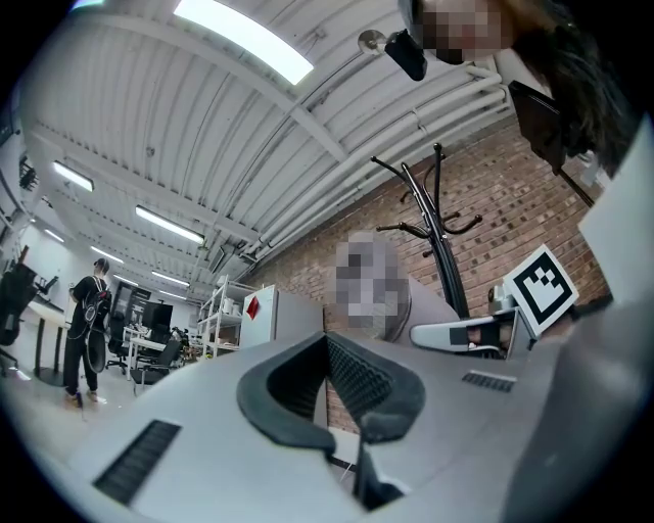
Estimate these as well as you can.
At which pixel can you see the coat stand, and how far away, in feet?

(436, 230), 1.2 ft

